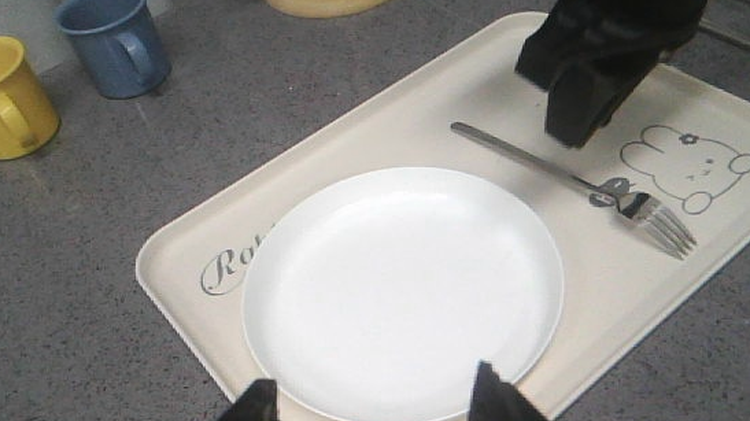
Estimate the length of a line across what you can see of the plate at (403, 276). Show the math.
Actual size ≈ 18.2 cm
Edges: (243, 297), (561, 297)
Size in the image = 561 − 243 = 318 px
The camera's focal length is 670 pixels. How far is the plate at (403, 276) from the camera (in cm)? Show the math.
Depth = focal length × actual size ÷ size in the image = 670 × 18.2 ÷ 318 = 38.3 cm
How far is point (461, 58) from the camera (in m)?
0.536
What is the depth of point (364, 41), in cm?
57.7
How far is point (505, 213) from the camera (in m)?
0.413
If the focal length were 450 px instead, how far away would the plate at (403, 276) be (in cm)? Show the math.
Depth = focal length × actual size ÷ size in the image = 450 × 18.2 ÷ 318 = 25.8 cm
